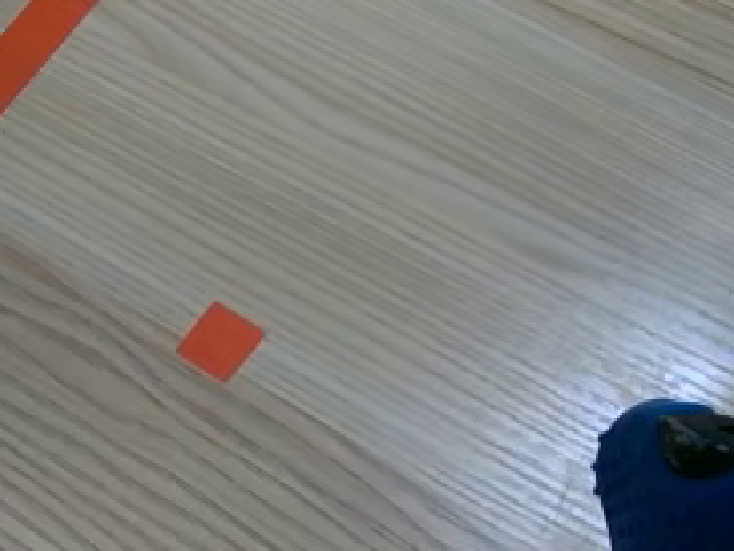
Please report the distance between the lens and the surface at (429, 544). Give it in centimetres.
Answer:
The camera is 28.7 centimetres from the surface at (429, 544).
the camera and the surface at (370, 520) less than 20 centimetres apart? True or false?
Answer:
false
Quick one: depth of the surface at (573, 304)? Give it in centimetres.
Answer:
Maybe 32.2 centimetres.
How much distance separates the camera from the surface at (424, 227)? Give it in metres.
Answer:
0.332 metres from the camera.
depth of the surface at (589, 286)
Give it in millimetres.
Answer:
Depth: 325 millimetres.
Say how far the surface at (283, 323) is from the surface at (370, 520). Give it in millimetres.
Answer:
About 66 millimetres.
